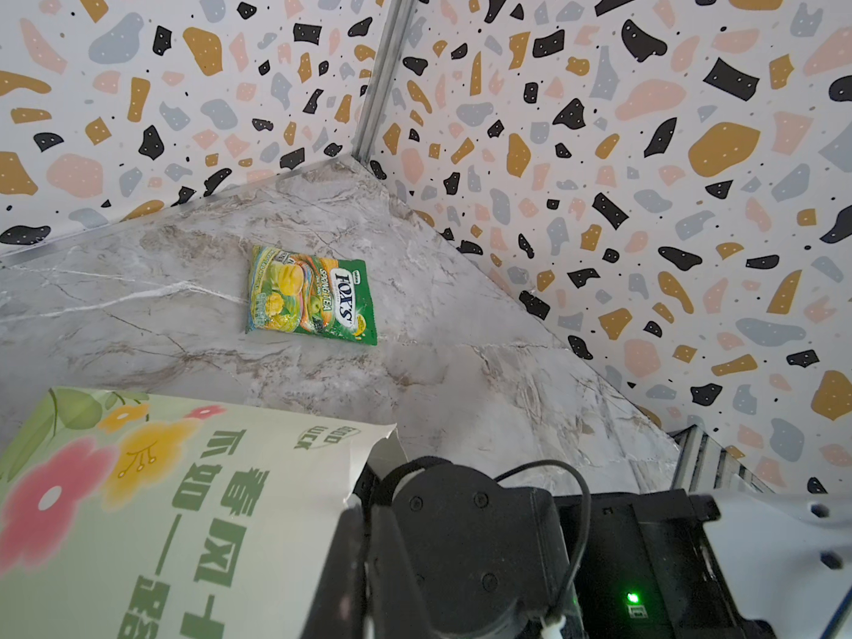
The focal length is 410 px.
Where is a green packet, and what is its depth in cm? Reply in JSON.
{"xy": [309, 294], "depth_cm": 50.8}
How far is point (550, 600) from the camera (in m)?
0.142
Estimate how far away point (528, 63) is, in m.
0.592
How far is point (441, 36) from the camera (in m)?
0.654
